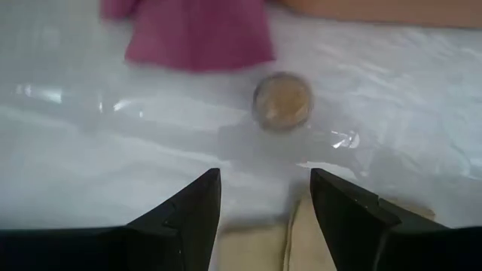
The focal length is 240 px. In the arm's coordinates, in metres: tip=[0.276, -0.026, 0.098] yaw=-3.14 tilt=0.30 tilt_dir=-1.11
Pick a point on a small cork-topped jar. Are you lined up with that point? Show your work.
Small cork-topped jar: at (282, 102)
Where the gripper would land: (273, 145)
Offset right in the picture ≈ 0.006 m
Offset up in the picture ≈ 0.035 m
Picture right, in the arm's axes = (cos(yaw), sin(yaw)) = (cos(-3.14), sin(-3.14)) = (-1.000, -0.002)
Picture up, in the arm's axes = (-sin(yaw), cos(yaw)) = (0.002, -1.000)
Move = offset right × picture right + offset up × picture up = 0.006 × (-1.000, -0.002) + 0.035 × (0.002, -1.000) = (-0.006, -0.035) m
Goal = tip + move = (0.276, -0.026) + (-0.006, -0.035) = (0.270, -0.061) m
Distance to move = √((-0.006)² + (-0.035)²) = 0.036 m
Lined up (within 0.02 m)? 0.036 ≥ 0.02, so no
